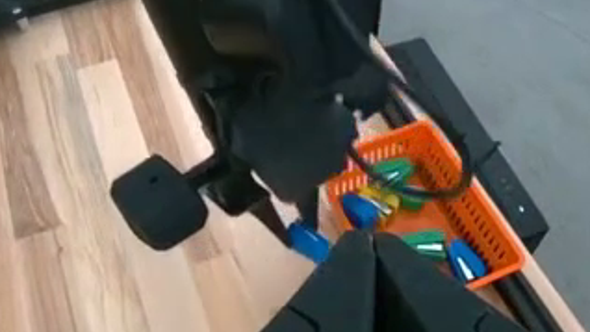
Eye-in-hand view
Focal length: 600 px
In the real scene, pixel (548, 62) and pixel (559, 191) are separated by 48.0 centimeters, point to point.
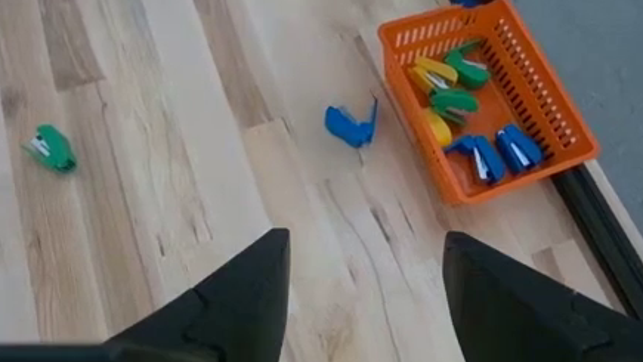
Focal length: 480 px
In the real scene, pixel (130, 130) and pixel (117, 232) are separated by 8.4 centimeters, point to point.
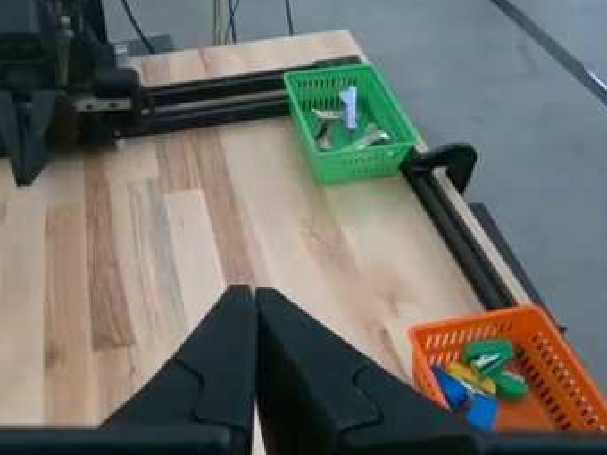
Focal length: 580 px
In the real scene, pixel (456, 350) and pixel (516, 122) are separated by 184.6 centimeters, point to point.
